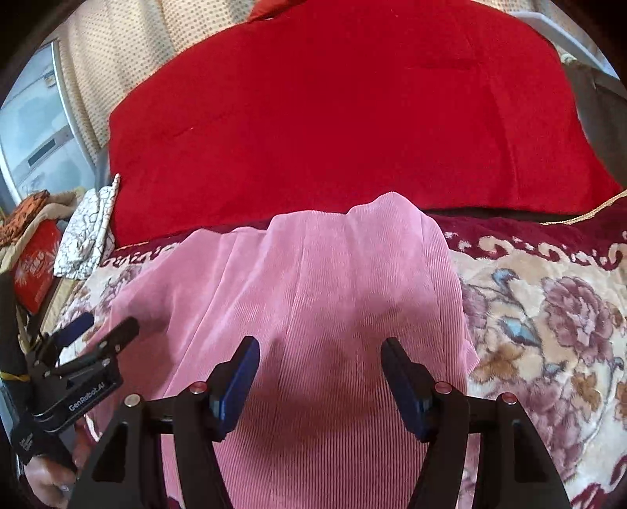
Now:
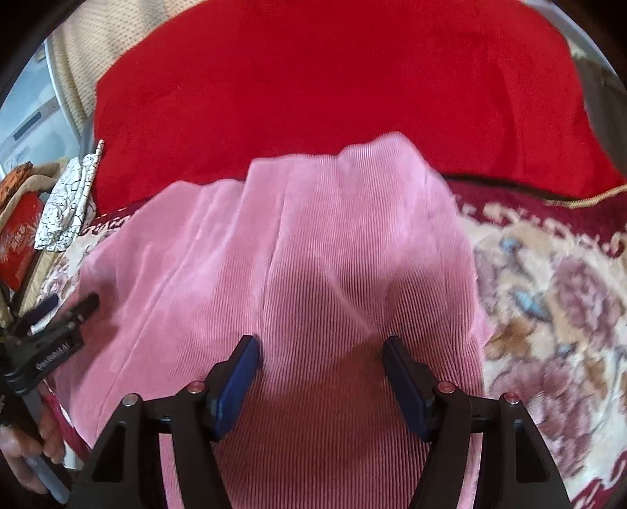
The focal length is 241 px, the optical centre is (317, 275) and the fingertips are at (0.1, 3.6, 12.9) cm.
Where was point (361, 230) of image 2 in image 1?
[367, 280]
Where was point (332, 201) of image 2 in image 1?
[342, 254]
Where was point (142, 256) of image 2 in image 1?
[173, 298]
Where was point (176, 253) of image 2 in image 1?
[204, 296]
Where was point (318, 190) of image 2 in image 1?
[330, 245]
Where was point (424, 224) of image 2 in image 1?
[421, 269]
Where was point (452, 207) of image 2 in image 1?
[445, 250]
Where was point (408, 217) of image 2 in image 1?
[407, 266]
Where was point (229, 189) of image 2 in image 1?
[248, 239]
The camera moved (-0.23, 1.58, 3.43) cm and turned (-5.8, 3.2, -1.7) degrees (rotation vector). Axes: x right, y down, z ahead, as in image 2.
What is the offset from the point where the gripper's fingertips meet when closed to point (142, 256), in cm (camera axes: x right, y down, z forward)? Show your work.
In image 1: (173, 298)
Lens distortion: too large to triangulate
Estimated depth ~ 17.2 cm
Right of the camera ~ -15.6 cm
Down from the camera ~ -1.7 cm
From the fingertips = (right, down, depth) - fingertips = (-15.6, -1.7, 17.2) - (0.1, 3.6, 12.9) = (-15.7, -5.3, 4.3) cm
Would the fingertips close on that exact spot? no
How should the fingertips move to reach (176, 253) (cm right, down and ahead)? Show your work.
In image 1: (204, 296)
Lens distortion: too large to triangulate
Estimated depth ~ 17.3 cm
Right of the camera ~ -11.6 cm
Down from the camera ~ -1.8 cm
From the fingertips = (right, down, depth) - fingertips = (-11.6, -1.8, 17.3) - (0.1, 3.6, 12.9) = (-11.7, -5.4, 4.4) cm
Would the fingertips close on that exact spot? no
